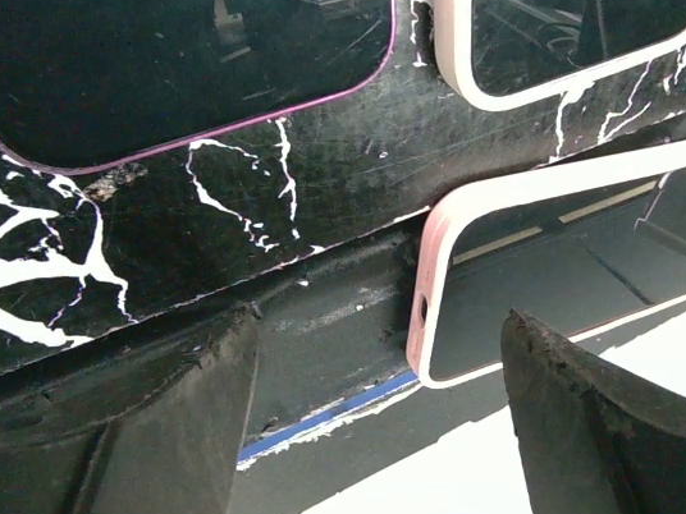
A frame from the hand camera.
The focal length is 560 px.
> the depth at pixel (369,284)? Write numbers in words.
sixteen centimetres
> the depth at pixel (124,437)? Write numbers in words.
eight centimetres
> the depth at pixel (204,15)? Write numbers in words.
nine centimetres
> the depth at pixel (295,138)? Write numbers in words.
twelve centimetres
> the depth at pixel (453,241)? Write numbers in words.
fifteen centimetres
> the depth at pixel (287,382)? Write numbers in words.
seventeen centimetres
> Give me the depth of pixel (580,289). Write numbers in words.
nineteen centimetres
